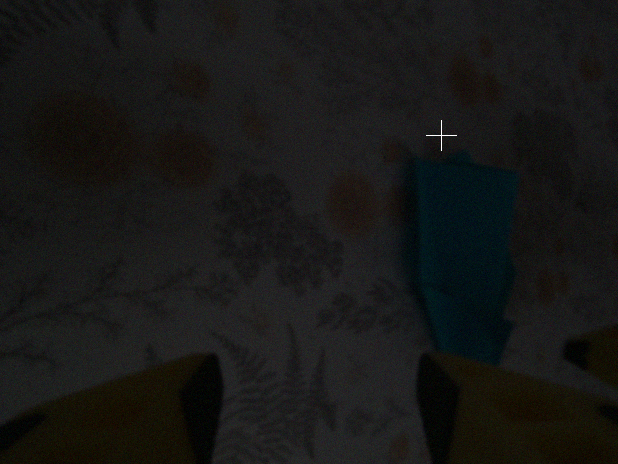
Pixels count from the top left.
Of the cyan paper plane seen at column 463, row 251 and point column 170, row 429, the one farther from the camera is the cyan paper plane seen at column 463, row 251.
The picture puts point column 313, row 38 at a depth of 9.0 inches.
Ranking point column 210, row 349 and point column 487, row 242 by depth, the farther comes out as point column 487, row 242.
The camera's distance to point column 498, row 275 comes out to 10.1 inches.
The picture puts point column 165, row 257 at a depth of 6.8 inches.
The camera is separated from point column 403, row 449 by 9.8 inches.
